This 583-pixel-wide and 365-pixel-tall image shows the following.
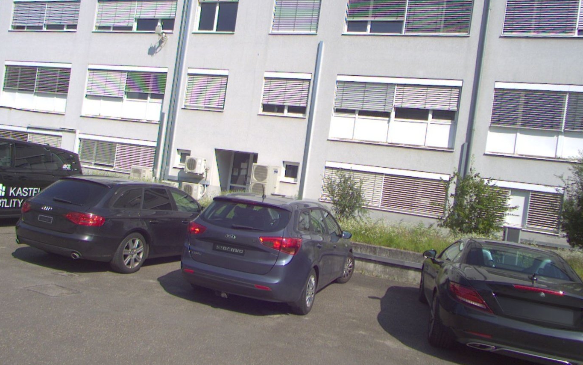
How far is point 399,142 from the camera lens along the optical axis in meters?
15.0

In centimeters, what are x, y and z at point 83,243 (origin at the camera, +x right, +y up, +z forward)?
(-289, -82, 573)

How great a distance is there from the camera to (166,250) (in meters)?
7.40

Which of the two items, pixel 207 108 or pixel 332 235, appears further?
pixel 207 108

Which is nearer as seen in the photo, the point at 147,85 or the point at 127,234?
the point at 127,234

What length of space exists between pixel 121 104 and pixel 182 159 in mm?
3934

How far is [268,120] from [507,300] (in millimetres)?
12763

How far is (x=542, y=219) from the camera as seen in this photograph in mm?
13537

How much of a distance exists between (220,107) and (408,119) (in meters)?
7.99

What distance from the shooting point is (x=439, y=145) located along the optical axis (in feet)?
48.1

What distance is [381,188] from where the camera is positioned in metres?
15.0

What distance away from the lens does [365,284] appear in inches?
326

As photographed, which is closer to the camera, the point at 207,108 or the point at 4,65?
the point at 207,108

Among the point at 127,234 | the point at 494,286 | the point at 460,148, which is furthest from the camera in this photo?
the point at 460,148

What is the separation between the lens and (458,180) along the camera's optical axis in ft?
46.7

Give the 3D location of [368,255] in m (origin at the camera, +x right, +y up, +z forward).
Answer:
(1.71, -1.58, 9.49)

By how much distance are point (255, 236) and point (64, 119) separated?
17.7 metres

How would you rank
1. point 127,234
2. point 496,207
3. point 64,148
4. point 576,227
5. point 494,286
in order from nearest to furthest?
1. point 494,286
2. point 127,234
3. point 576,227
4. point 496,207
5. point 64,148

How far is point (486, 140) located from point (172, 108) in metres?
11.9

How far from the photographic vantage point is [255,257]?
5.07m

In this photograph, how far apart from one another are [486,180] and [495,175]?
2084 mm

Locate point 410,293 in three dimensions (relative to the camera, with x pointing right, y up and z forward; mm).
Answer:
(2267, -2036, 8097)

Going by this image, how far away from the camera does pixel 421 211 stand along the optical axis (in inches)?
577
